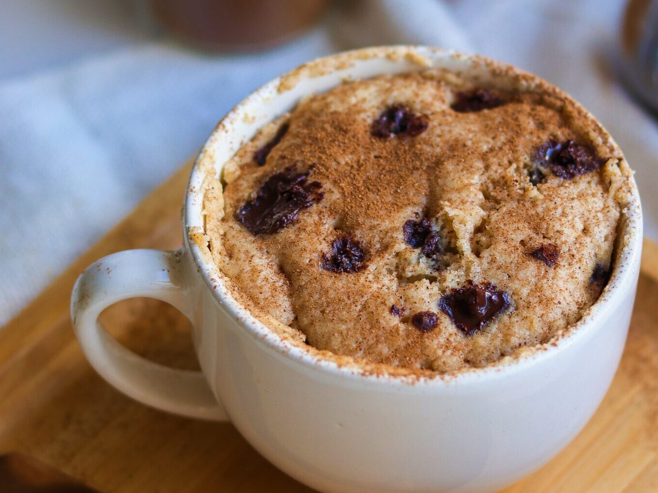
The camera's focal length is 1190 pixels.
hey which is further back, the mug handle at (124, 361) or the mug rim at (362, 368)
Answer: The mug handle.
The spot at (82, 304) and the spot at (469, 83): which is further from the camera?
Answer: The spot at (469, 83).
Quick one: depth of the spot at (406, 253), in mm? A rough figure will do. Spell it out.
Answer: Two hundred forty-five millimetres.
